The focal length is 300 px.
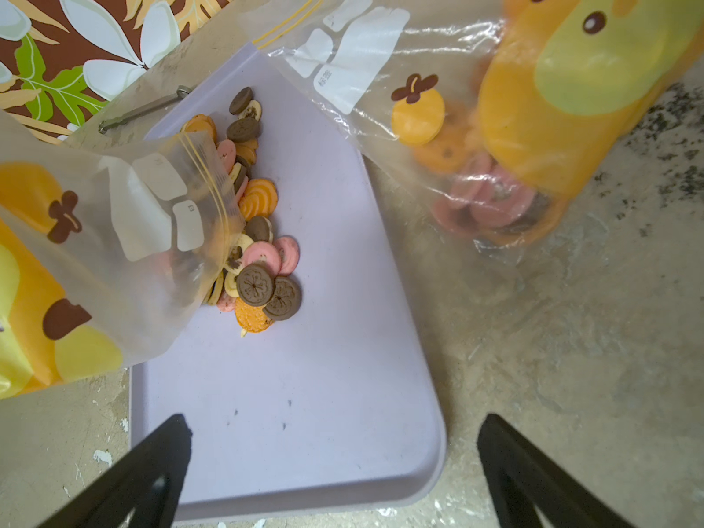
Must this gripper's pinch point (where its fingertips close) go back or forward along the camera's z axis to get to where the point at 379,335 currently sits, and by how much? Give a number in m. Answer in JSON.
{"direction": "forward", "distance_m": 0.091}

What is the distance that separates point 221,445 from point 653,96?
311 mm

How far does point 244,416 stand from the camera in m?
0.217

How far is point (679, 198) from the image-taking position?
5.74 inches

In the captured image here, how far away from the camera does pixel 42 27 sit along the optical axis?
39.2 centimetres

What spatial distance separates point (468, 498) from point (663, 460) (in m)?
0.081

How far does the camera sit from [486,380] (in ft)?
0.530

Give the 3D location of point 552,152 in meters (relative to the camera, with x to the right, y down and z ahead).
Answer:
(0.086, -0.045, 0.134)

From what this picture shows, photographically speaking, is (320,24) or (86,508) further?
(320,24)

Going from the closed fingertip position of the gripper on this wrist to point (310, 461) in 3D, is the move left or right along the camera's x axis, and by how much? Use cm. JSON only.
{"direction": "left", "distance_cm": 2.1}

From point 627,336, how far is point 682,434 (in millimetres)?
38

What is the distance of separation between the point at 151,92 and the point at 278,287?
1.261ft

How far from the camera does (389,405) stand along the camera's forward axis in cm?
17.6

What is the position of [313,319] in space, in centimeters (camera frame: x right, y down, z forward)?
(-2.8, 3.7, 21.0)

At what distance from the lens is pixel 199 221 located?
0.198 meters

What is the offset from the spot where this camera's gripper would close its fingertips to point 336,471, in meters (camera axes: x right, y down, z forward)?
(-0.004, 0.068, 0.085)

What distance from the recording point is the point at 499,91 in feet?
0.463

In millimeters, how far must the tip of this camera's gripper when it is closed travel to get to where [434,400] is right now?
83

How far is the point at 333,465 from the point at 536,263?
160mm

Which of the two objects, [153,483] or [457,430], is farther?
[457,430]

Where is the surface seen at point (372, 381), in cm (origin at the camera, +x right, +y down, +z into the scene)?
(1.2, 6.7, 18.2)

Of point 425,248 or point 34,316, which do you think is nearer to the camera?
point 34,316

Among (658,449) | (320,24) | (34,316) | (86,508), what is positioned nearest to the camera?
(86,508)

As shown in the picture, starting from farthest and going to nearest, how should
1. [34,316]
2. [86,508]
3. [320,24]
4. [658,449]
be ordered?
1. [320,24]
2. [658,449]
3. [34,316]
4. [86,508]

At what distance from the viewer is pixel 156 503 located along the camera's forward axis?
0.256ft

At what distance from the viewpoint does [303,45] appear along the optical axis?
0.177 meters

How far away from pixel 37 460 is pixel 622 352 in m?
0.571
